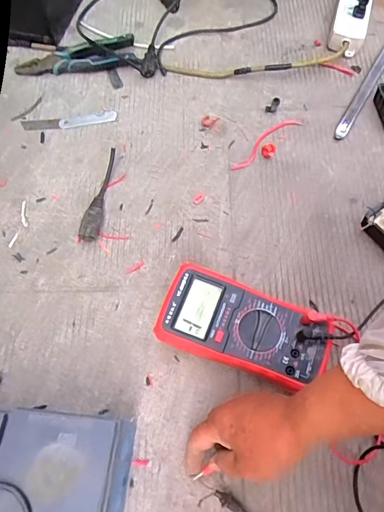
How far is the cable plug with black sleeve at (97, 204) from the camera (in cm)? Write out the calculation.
Opposite edges: (115, 148), (85, 241)
Real span parallel to the image plane: about 13.6 cm
Span in the image = sqrt((115 - 85)^2 + (241 - 148)^2) = 98 px
Focal length: about 410 px
Depth = focal length * real span / span in the image = 410 * 13.6 / 98 = 56.9 cm
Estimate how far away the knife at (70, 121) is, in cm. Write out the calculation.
Opposite edges: (22, 127), (117, 117)
Real span parallel to the image plane: about 14.9 cm
Span in the image = sqrt((117 - 22)^2 + (127 - 117)^2) = 96 px
Depth = focal length * real span / span in the image = 410 * 14.9 / 96 = 63.6 cm
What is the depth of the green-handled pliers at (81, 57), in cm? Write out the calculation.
Opposite edges: (15, 67), (132, 45)
Real span parallel to the image plane: about 19.5 cm
Span in the image = sqrt((132 - 15)^2 + (67 - 45)^2) = 119 px
Depth = focal length * real span / span in the image = 410 * 19.5 / 119 = 67.2 cm
